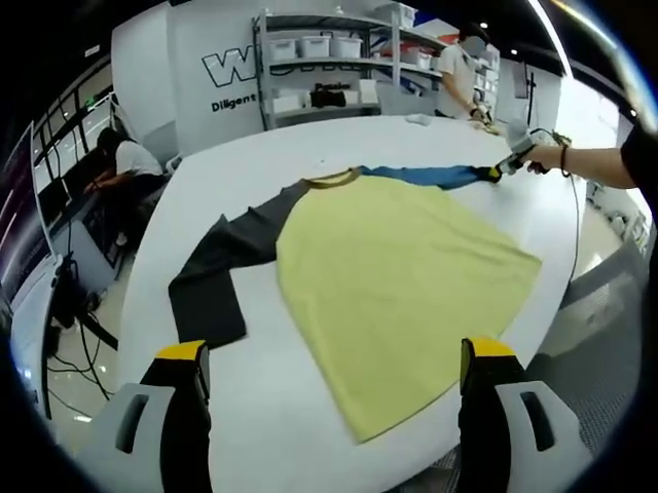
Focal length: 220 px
Distance of the white table seen at (257,412) from the lens?
Answer: roughly 146 millimeters
Give me the direct distance from the white table seen at (257,412) to the point at (484,278).
Answer: roughly 305 millimeters
need distance the point at (198,118) to the point at (307,313)
Answer: roughly 2615 millimeters
Would you say the point at (307,313) lies more than 430 millimeters from where the camera is?
Answer: no
what's the real distance the point at (478,248) to the point at (255,90)
Answer: roughly 2669 millimeters
